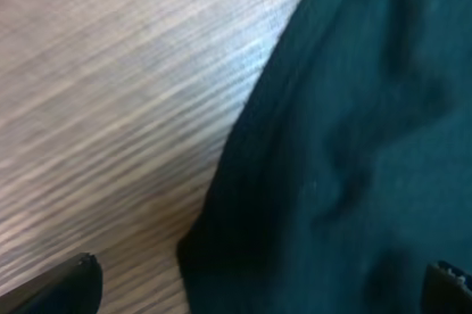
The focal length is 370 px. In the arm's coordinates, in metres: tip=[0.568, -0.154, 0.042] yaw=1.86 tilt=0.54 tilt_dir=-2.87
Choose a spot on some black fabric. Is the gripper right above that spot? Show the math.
Black fabric: at (425, 147)
Spot straight below the gripper: (259, 245)
Offset right in the picture: about 0.061 m
Offset up in the picture: about 0.036 m
Picture right, in the arm's axes = (cos(yaw), sin(yaw)) = (cos(1.86), sin(1.86)) = (-0.285, 0.958)
Picture up, in the arm's axes = (-sin(yaw), cos(yaw)) = (-0.958, -0.285)
Move = offset right * picture right + offset up * picture up = 0.061 * (-0.285, 0.958) + 0.036 * (-0.958, -0.285) = (-0.052, 0.048) m
New position = tip + move = (0.568, -0.154) + (-0.052, 0.048) = (0.516, -0.106) m
Length of the move = sqrt((-0.052)^2 + 0.048^2) = 0.071 m
Lined up (within 0.02 m)? 0.071 >= 0.02, so no
